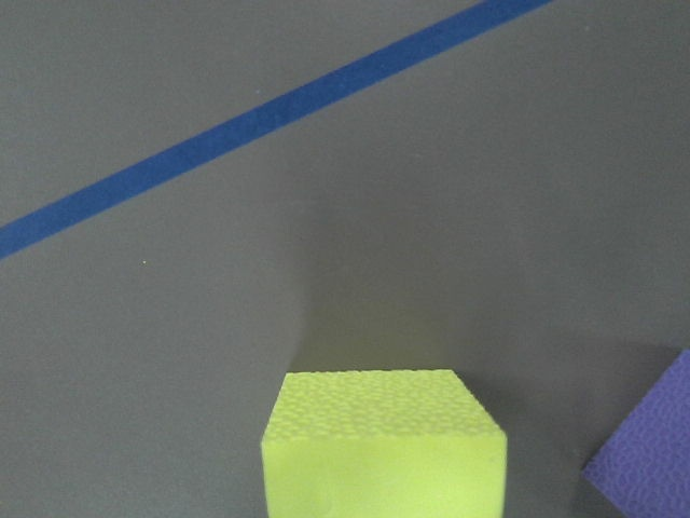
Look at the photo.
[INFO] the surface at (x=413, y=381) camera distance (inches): 6.8
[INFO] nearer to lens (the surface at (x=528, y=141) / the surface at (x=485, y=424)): surface at (x=485, y=424)
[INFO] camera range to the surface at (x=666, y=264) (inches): 7.4
